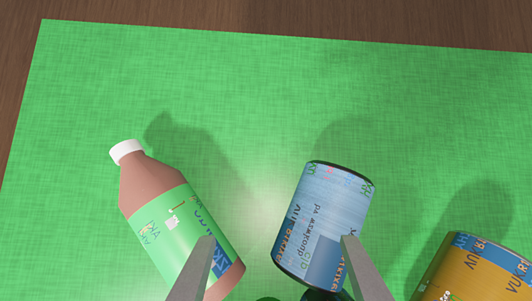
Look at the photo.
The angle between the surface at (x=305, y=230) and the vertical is 55°.
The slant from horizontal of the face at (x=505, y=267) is 26°.
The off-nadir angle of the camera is 10°.
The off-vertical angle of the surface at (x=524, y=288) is 90°.
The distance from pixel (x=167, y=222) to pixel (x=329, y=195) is 14.6 cm.
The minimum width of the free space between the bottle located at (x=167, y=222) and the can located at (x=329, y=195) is 2.8 cm.
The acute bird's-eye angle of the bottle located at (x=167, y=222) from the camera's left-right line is 54°.
